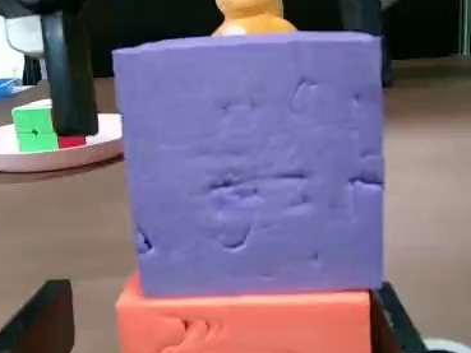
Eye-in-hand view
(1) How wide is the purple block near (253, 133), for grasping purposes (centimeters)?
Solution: 5.8 centimeters
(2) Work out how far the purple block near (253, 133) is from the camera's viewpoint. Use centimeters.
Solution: 11.1 centimeters
